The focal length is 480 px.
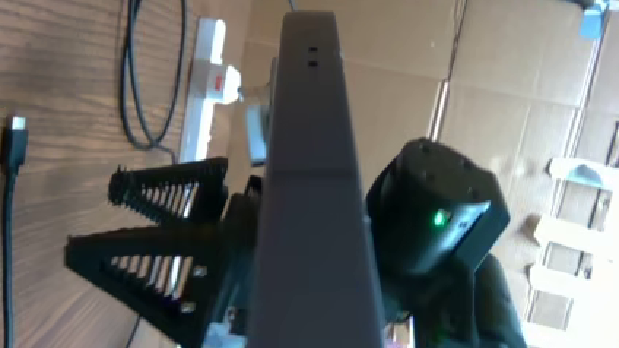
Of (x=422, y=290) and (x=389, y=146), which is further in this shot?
(x=389, y=146)

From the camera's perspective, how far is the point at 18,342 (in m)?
0.31

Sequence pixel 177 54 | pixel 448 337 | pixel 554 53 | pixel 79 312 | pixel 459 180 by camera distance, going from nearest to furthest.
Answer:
pixel 459 180 < pixel 448 337 < pixel 79 312 < pixel 177 54 < pixel 554 53

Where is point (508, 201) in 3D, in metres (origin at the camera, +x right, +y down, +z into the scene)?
(0.450, 0.061, 1.066)

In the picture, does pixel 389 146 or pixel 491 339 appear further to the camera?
pixel 389 146

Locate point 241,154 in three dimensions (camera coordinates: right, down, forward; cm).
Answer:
(-14.9, -4.3, 104.5)

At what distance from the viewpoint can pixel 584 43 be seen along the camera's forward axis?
3.342 feet

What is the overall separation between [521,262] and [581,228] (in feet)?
0.51

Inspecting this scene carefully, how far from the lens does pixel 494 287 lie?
0.32 metres

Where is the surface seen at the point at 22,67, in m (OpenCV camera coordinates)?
(-0.160, -0.059, 0.264)

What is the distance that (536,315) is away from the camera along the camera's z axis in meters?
1.10

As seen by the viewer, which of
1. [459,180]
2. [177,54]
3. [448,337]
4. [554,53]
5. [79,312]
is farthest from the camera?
[554,53]

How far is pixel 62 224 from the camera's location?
34.3 cm

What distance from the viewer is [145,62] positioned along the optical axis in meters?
0.45

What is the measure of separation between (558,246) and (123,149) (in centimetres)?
99.9

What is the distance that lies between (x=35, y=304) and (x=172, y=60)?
30.3 centimetres

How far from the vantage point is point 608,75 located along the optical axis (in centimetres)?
102.7

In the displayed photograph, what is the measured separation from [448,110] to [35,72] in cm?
89.6

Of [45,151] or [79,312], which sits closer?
[45,151]

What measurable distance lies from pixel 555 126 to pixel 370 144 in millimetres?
412

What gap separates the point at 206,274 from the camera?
0.23 meters

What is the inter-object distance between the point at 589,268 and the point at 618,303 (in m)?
0.12

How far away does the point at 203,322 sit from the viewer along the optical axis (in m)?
0.23
